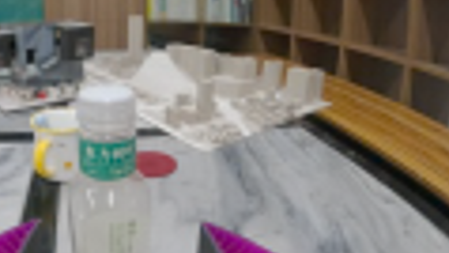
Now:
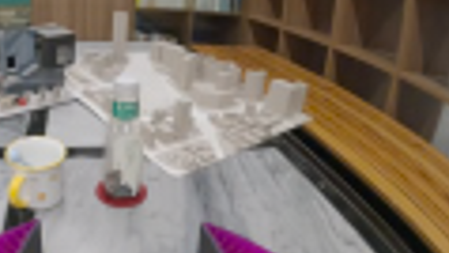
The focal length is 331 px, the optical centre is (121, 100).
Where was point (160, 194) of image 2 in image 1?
[190, 165]
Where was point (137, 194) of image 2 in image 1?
[166, 166]
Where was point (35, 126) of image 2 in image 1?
hidden
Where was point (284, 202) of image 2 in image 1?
[317, 168]
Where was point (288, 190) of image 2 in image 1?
[319, 159]
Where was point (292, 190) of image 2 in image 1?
[322, 159]
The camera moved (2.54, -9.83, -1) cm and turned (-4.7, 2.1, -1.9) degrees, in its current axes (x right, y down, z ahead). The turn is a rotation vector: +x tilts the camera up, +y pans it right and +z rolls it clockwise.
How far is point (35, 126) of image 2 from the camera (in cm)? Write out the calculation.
Same point in image 1: hidden, so can't triangulate
Estimated depth ≈ 79.7 cm
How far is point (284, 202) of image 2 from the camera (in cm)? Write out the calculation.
Same point in image 1: (317, 168)
Lens distortion: too large to triangulate
Estimated depth ≈ 54.3 cm
